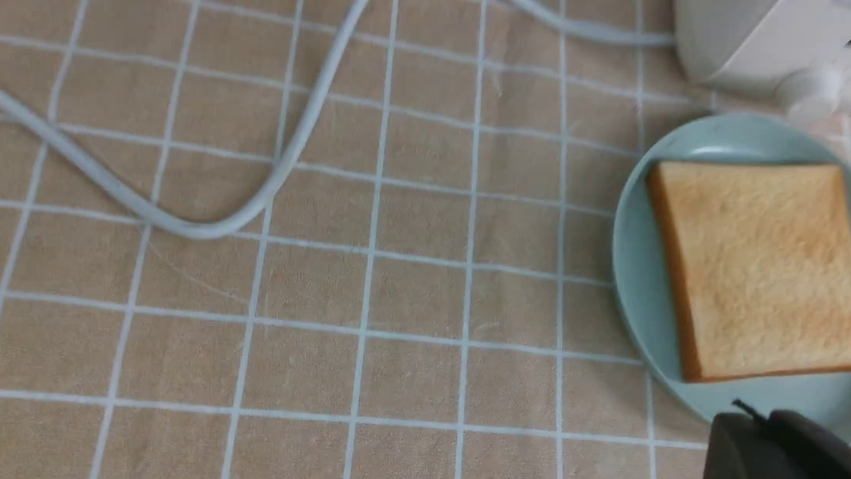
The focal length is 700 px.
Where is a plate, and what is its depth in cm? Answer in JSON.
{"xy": [850, 400], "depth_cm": 36.1}
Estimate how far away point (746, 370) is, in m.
0.335
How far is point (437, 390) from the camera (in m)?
0.314
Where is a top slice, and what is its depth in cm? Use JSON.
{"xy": [771, 301], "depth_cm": 35.0}
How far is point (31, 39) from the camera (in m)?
0.310
